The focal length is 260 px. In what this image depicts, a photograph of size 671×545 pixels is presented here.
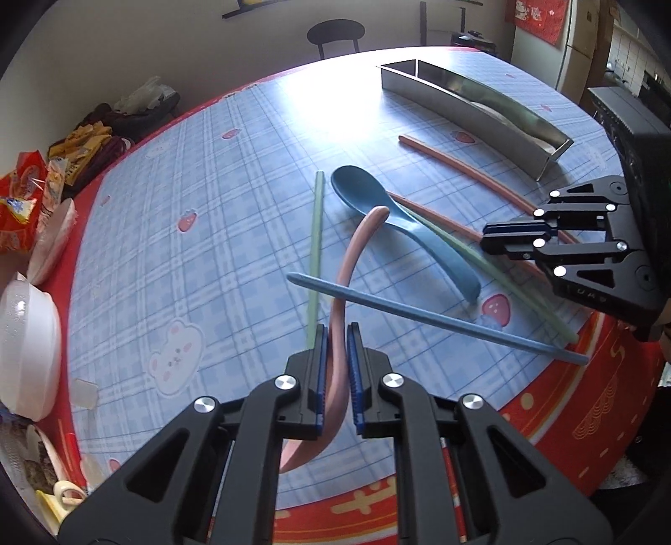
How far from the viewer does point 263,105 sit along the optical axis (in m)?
0.344

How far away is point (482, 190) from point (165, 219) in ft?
1.099

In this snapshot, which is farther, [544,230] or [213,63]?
[213,63]

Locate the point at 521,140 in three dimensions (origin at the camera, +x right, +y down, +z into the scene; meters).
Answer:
(0.192, -0.133, 0.190)

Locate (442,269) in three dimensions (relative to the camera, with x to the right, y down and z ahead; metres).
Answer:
(0.077, 0.000, 0.177)

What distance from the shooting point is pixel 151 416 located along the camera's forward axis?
0.475 feet

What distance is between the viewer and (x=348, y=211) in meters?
0.212

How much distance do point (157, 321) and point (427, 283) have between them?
8.85 inches

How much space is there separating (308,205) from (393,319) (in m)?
0.122

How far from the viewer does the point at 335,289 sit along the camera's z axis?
124 millimetres

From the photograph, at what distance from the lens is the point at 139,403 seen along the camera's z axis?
0.493 feet

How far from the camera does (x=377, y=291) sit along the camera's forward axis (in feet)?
0.576

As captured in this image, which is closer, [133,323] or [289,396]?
[289,396]

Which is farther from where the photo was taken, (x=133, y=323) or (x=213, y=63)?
(x=213, y=63)

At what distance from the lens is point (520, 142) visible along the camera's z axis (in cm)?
19.4

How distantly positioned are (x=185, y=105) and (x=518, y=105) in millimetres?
1247

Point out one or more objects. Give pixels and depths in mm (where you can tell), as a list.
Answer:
- stool (335, 31)
- blue spoon (402, 218): 184 mm
- blue chopstick (419, 315)
- pink spoon (357, 247): 136 mm

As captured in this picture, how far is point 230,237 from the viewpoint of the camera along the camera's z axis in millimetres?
216
